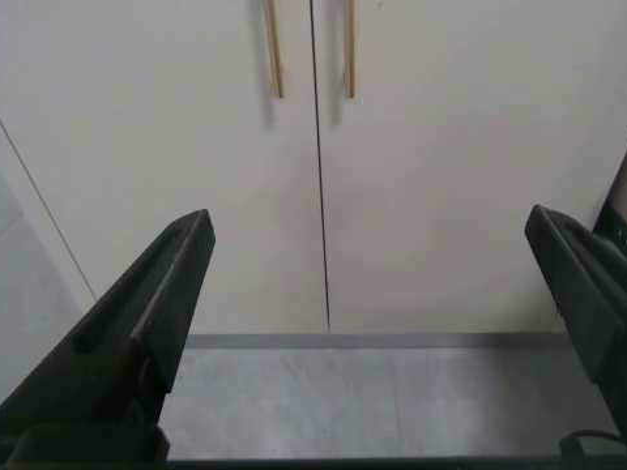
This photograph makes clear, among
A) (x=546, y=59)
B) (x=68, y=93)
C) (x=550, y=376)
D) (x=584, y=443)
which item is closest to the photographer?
(x=546, y=59)

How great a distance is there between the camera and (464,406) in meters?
0.75

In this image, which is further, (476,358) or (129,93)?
(476,358)

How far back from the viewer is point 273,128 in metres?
0.53

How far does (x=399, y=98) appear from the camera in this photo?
497mm

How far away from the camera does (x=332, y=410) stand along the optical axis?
30.15 inches

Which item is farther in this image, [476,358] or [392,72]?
[476,358]

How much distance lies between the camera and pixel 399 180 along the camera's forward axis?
565mm

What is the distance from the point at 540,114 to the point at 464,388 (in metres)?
0.52

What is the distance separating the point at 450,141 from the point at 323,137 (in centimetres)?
15.9

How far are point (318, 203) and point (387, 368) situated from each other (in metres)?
0.41

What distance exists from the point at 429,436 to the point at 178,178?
0.58m

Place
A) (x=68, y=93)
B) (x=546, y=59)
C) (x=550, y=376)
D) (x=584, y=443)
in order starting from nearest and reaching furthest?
(x=546, y=59), (x=68, y=93), (x=584, y=443), (x=550, y=376)

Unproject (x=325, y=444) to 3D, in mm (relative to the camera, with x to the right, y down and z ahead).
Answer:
(21, 358, 719)

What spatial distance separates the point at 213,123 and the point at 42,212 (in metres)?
0.30

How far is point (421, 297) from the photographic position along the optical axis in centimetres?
69.9

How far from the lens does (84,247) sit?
0.67 metres

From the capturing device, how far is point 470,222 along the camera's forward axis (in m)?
0.60

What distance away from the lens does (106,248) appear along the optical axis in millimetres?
666

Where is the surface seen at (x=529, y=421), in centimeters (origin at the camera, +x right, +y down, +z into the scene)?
(38.1, 32.9, 72.1)

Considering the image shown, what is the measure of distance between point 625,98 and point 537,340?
1.705ft

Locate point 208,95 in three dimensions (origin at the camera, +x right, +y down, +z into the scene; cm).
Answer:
(-12.3, -16.3, 50.9)

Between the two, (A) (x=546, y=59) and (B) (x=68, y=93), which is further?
(B) (x=68, y=93)
